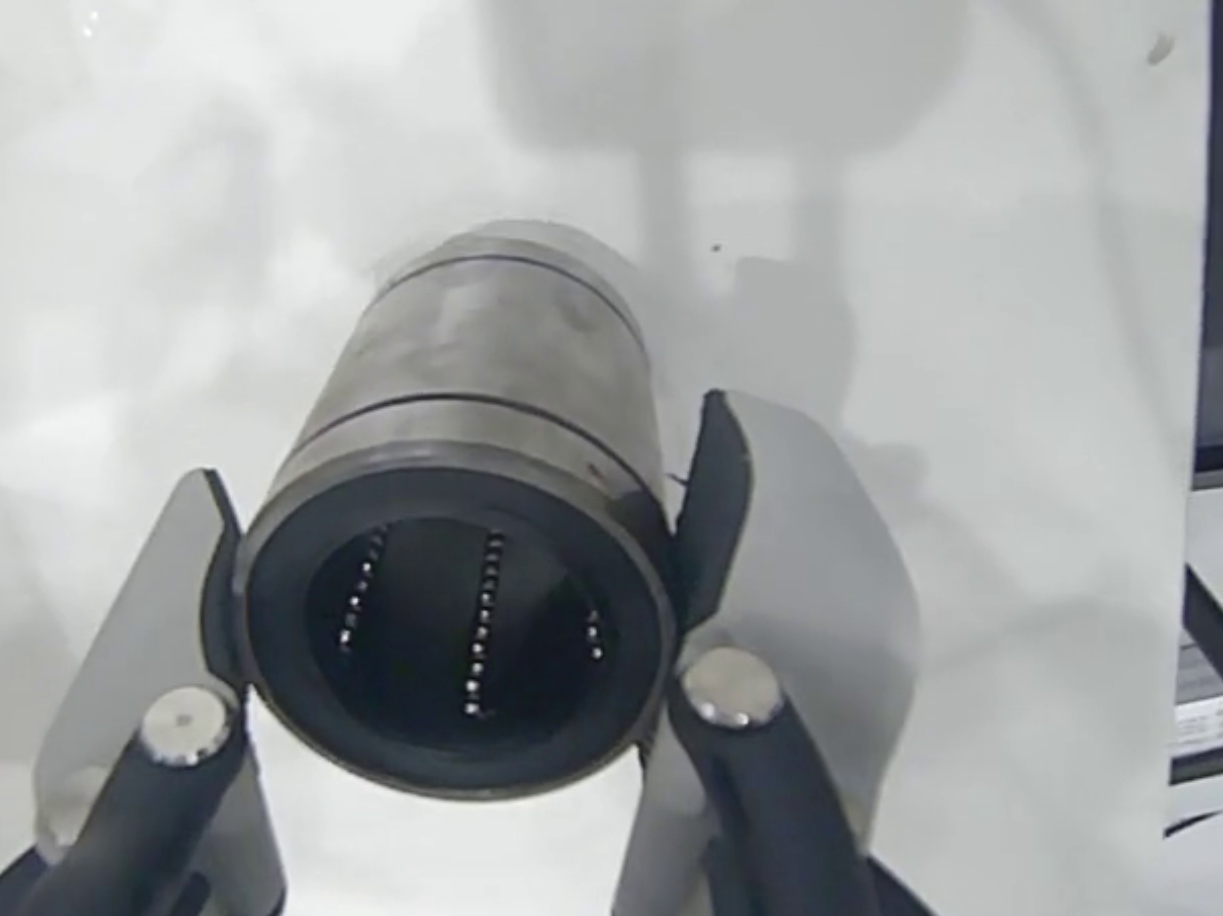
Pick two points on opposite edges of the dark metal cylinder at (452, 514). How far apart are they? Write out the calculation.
True size ≈ 4.3 cm
Edges: (247, 533), (657, 497)
Size in pixels = √((657 - 247)² + (533 - 497)²) = 412 px
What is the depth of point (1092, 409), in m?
0.167
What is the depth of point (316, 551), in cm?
10.1
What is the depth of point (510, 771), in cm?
11.0
